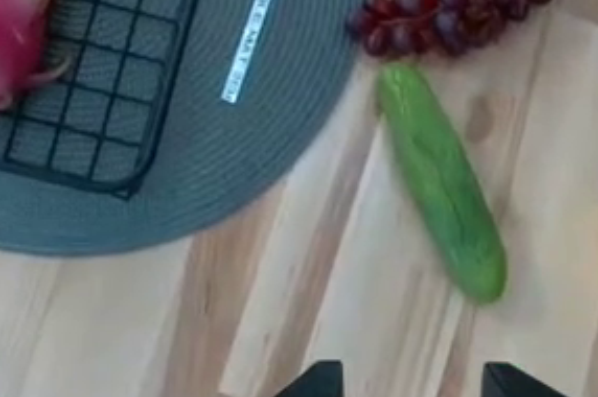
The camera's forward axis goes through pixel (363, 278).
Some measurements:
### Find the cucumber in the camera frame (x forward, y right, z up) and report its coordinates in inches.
(16.1, 1.9, 2.2)

